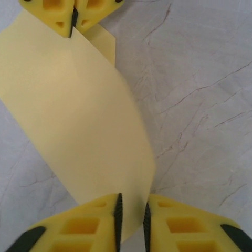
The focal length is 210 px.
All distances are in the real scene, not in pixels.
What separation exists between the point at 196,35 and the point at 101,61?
0.210ft

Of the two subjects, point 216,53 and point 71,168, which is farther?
point 71,168

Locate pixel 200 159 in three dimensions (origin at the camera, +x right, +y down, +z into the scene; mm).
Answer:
(42, 19, 116)

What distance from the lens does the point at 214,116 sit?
11.7 cm

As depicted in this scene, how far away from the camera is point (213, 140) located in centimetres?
11.5

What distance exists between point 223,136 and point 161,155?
0.037 metres

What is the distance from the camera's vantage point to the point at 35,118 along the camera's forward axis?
0.517 feet

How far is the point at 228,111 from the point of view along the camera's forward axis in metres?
0.114

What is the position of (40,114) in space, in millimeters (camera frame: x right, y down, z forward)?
(-64, -9, 156)

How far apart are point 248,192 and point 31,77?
0.166m

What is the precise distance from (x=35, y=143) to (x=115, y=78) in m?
0.079

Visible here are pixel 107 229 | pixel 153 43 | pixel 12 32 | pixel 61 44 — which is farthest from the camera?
pixel 12 32

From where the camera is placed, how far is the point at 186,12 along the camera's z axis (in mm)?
131

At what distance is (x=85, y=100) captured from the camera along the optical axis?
143mm

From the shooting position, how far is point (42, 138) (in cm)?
15.4

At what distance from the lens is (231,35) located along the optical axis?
0.391 feet

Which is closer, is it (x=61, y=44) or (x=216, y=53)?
(x=216, y=53)
